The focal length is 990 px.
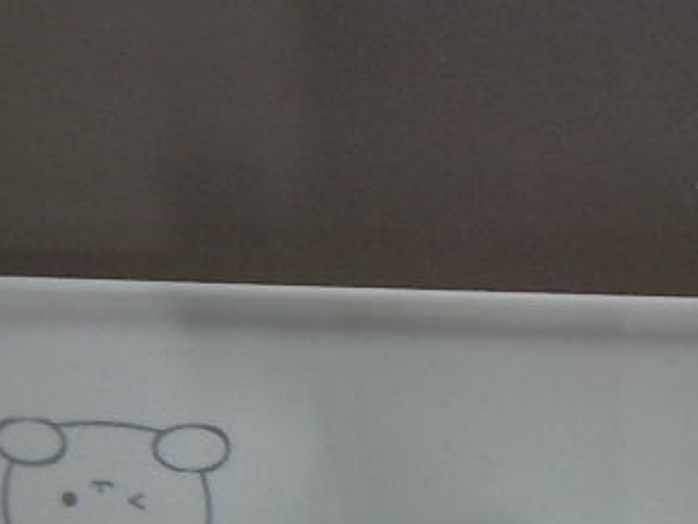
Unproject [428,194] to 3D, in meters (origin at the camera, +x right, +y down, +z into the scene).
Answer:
(0.020, -0.017, 0.245)

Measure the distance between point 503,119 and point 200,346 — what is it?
9.4cm

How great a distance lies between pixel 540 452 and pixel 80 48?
0.499 feet

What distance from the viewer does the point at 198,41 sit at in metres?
0.253

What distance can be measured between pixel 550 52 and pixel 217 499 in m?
0.139

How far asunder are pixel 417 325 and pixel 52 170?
10.0cm

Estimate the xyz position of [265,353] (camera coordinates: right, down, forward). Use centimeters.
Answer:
(-2.0, 2.3, 25.0)

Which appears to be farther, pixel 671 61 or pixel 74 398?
pixel 74 398

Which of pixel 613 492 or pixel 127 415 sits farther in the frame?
pixel 127 415

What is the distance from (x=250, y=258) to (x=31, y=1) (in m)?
0.084

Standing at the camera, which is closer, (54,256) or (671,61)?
(671,61)

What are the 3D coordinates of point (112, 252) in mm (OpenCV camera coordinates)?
(-59, -2, 259)

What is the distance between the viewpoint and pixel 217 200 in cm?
25.4

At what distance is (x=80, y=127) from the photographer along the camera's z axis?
259 mm

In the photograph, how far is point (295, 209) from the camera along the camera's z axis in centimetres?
25.1

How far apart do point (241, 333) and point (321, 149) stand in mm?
50

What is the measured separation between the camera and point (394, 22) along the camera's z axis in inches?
9.62

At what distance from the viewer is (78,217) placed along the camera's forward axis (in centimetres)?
26.0

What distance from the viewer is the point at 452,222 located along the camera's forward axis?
244 millimetres

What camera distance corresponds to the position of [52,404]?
26.0 centimetres

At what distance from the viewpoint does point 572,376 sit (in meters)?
0.237
